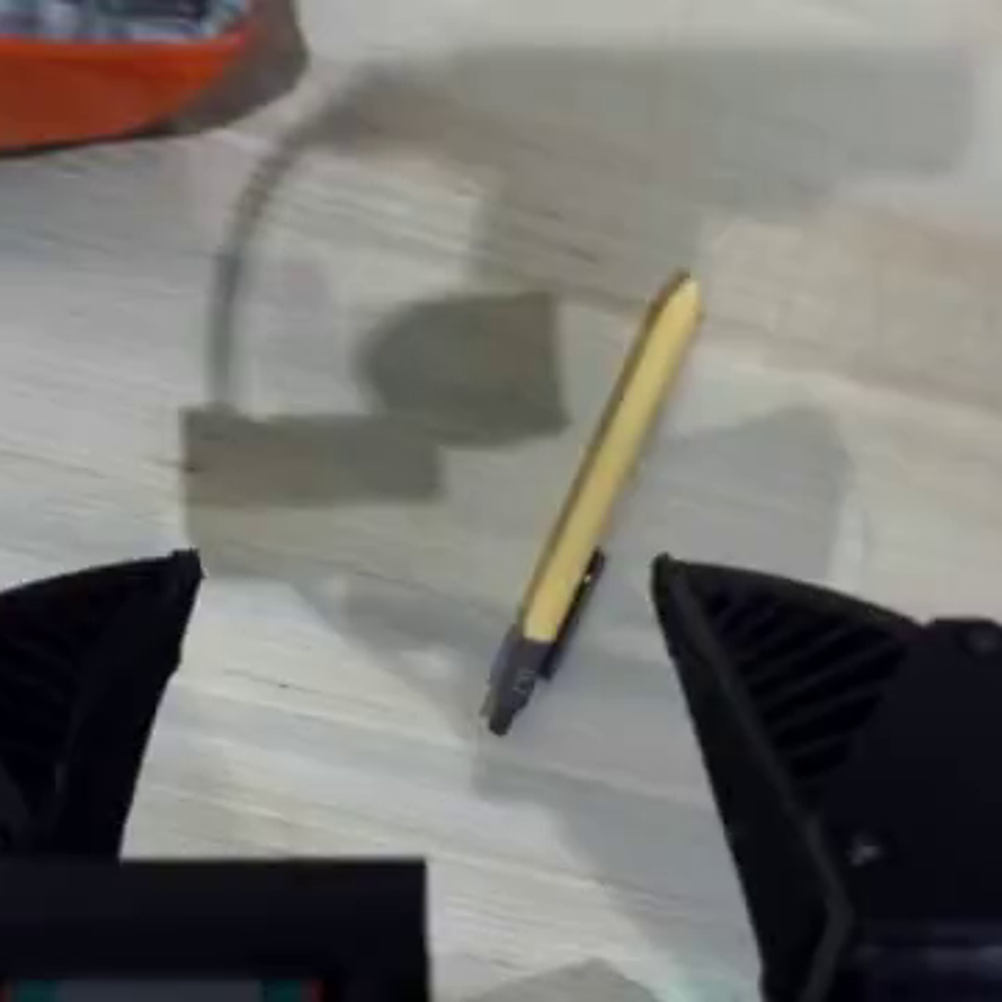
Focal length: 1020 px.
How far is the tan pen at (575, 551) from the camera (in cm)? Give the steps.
Actual size ≈ 14.6 cm
Edge pixels: (496, 733), (693, 281)
Size in the image = √((693 - 496)² + (733 - 281)²) = 493 px
Distance from the camera = focal length × actual size / size in the image = 1020 × 14.6 / 493 = 30.2 cm
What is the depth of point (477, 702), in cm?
32.1
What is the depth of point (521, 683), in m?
0.31
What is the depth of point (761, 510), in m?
0.30
